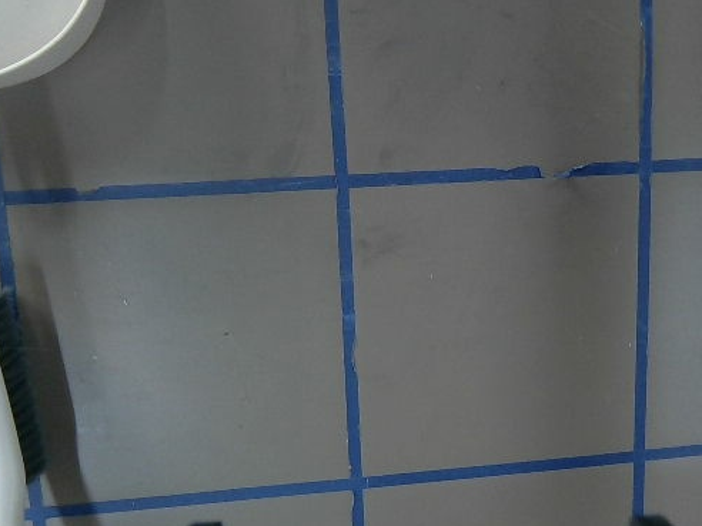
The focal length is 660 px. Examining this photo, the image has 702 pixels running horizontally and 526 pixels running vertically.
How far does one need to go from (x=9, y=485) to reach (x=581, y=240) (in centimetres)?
44.4

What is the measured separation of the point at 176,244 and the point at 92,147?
8.8 cm

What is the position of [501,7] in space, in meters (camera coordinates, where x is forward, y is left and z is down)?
(0.484, -0.110, -0.186)

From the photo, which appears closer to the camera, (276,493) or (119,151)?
(119,151)

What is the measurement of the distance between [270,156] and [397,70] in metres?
0.111

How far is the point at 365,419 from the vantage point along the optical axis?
1.679 ft

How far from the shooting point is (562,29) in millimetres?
489

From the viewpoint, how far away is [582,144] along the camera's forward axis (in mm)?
500

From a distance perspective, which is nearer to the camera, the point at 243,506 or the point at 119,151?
the point at 119,151

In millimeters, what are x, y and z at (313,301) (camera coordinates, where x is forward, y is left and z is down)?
(499, 28, 29)

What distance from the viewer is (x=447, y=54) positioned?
0.485 meters

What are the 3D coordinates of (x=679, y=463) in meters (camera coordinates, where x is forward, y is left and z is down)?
(0.535, -0.276, 0.169)

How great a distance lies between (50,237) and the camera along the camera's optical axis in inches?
18.93

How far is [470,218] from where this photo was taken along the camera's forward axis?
0.500 metres

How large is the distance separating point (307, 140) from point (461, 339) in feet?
0.629

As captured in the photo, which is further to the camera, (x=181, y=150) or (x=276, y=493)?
(x=276, y=493)

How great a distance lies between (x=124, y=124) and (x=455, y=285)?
10.53 inches

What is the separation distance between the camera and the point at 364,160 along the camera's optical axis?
19.29 inches

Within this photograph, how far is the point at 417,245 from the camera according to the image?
50.0 cm

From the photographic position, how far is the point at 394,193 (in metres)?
0.494

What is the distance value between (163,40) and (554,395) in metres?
0.396
